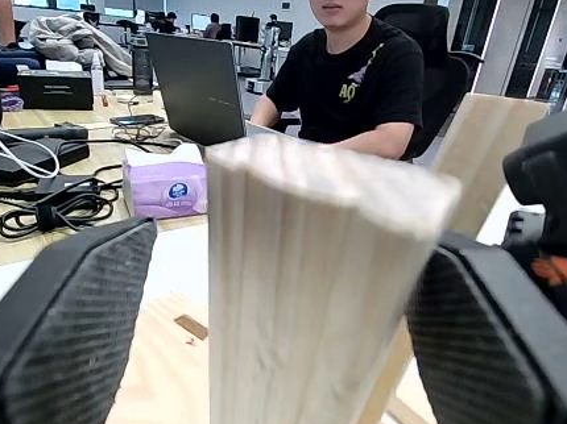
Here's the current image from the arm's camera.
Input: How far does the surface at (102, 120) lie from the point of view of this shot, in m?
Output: 1.104 m
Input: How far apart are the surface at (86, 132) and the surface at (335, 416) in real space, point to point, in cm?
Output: 94.8 cm
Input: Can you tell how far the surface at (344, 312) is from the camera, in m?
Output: 0.076 m
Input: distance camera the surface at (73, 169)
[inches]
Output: 28.9 in
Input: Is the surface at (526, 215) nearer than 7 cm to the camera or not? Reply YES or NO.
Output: NO
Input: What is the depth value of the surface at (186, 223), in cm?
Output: 56.5 cm
